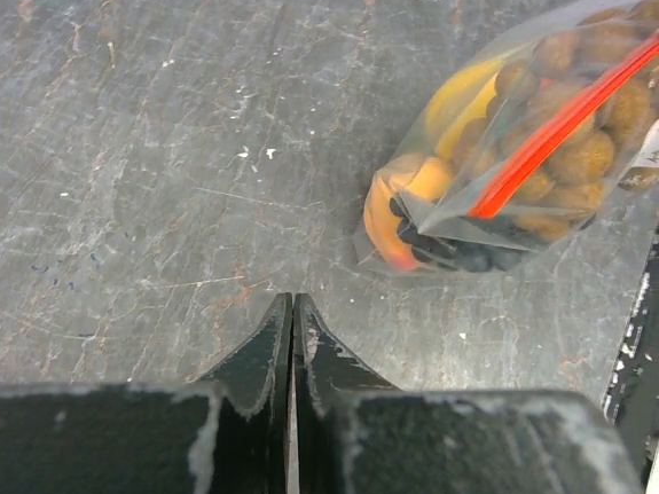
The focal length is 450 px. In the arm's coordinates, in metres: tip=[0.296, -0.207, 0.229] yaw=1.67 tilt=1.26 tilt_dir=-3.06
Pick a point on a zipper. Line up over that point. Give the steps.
Zipper: at (556, 130)
Going straight down, the gripper lands at: (281, 371)
Error right in the picture ≈ 0.092 m
Error up in the picture ≈ 0.056 m
Picture right, in the arm's axes = (cos(yaw), sin(yaw)) = (cos(1.67), sin(1.67)) = (-0.099, 0.995)
Picture up, in the arm's axes = (-sin(yaw), cos(yaw)) = (-0.995, -0.099)
Move = error right * picture right + error up * picture up = 0.092 * (-0.099, 0.995) + 0.056 * (-0.995, -0.099) = (-0.065, 0.086) m
Target = tip + move = (0.296, -0.207) + (-0.065, 0.086) = (0.231, -0.121) m
Length of the move = sqrt((-0.065)^2 + 0.086^2) = 0.108 m
Lined up to begin with (within 0.02 m)? 0.108 >= 0.02, so no
